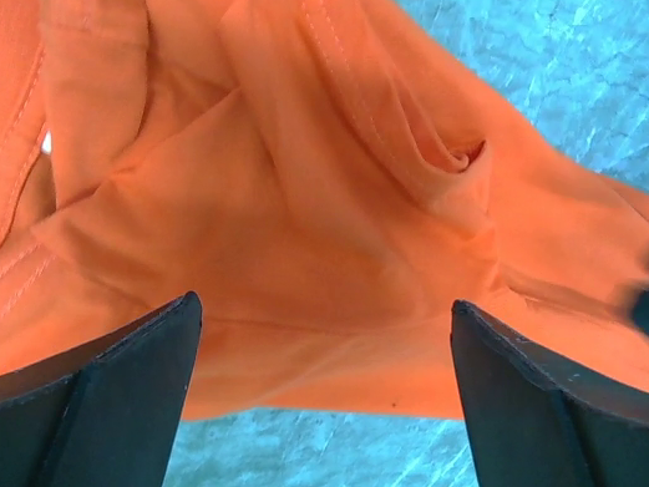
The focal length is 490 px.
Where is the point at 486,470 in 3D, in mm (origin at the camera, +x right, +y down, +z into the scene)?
(37, 52, 109)

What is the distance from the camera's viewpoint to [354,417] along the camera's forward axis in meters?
0.272

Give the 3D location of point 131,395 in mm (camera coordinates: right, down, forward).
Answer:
(-41, 32, 104)

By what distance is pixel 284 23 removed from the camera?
168 mm

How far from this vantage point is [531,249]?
0.265m

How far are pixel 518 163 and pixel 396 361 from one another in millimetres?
115

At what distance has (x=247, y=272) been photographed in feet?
0.671

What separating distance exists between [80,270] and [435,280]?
0.149 meters

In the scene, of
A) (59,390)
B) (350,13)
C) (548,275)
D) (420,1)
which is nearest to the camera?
(59,390)

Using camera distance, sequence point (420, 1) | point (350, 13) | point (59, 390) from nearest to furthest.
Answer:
1. point (59, 390)
2. point (350, 13)
3. point (420, 1)

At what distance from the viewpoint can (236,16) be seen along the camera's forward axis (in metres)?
0.156

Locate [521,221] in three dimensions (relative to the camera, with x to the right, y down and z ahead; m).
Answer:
(0.104, -0.012, 0.254)

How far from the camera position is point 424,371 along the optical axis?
0.262 m

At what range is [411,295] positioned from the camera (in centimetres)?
22.0

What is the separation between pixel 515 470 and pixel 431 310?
5.51 inches

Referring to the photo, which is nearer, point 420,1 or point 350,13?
point 350,13

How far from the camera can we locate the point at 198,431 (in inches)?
9.47

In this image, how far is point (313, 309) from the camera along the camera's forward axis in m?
0.213

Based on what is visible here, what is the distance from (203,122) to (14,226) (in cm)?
7.7

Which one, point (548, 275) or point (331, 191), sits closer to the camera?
point (331, 191)

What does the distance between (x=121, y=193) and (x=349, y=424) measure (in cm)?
17.6

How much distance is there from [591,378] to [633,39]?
0.763ft
